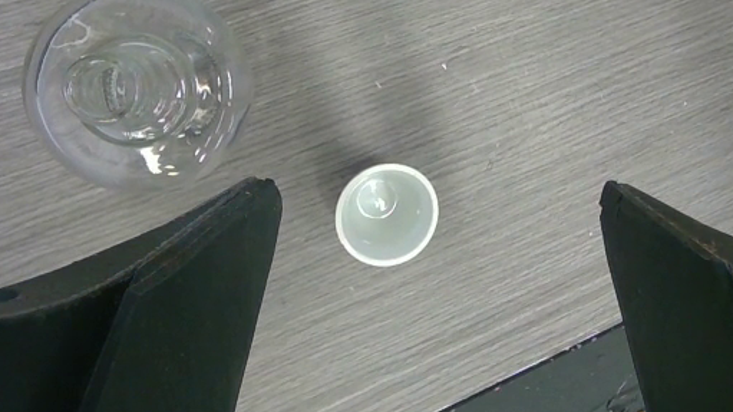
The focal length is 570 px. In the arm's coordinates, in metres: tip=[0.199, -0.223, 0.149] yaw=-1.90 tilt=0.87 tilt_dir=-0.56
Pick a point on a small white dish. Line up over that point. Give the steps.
Small white dish: pixel (386, 214)
Going straight down, the gripper lands at: (382, 161)
Offset right in the picture ≈ 0.005 m
Offset up in the picture ≈ -0.026 m
Picture right, in the arm's axes = (cos(yaw), sin(yaw)) = (cos(-1.90), sin(-1.90)) = (-0.323, -0.946)
Picture up, in the arm's axes = (-sin(yaw), cos(yaw)) = (0.946, -0.323)
Move = offset right · picture right + offset up · picture up = 0.005 · (-0.323, -0.946) + (-0.026) · (0.946, -0.323) = (-0.026, 0.004) m
Goal = tip + move = (0.199, -0.223) + (-0.026, 0.004) = (0.173, -0.219) m
Length of the move = √((-0.026)² + 0.004²) = 0.026 m
Lined up to begin with (within 0.02 m)? 0.026 ≥ 0.02, so no
